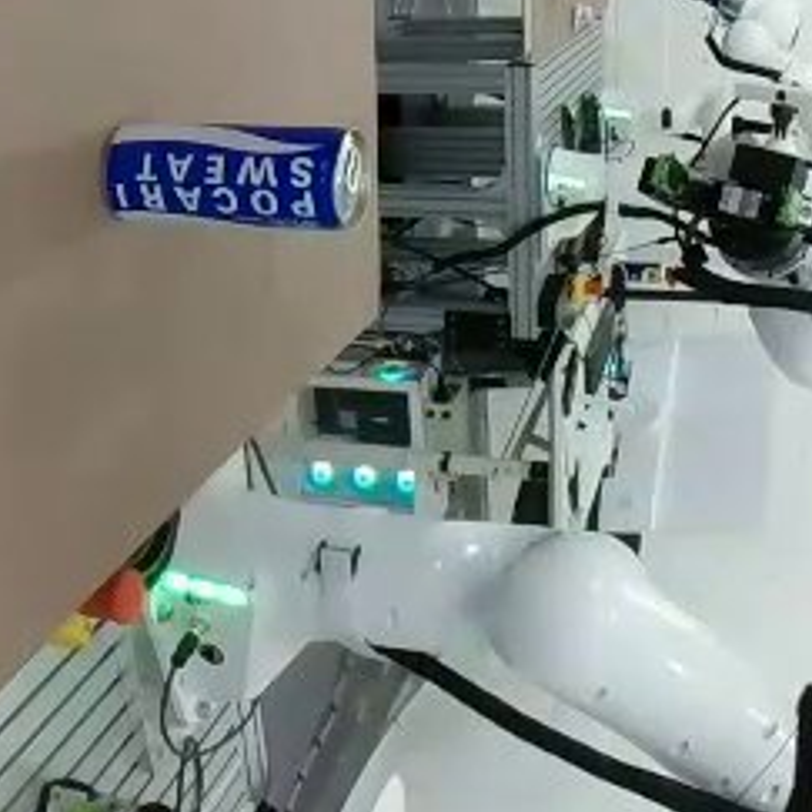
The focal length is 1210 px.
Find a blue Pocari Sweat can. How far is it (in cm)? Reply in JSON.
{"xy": [295, 178], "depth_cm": 58.8}
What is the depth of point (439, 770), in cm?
399.1
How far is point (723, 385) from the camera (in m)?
2.907
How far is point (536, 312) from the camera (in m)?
2.641
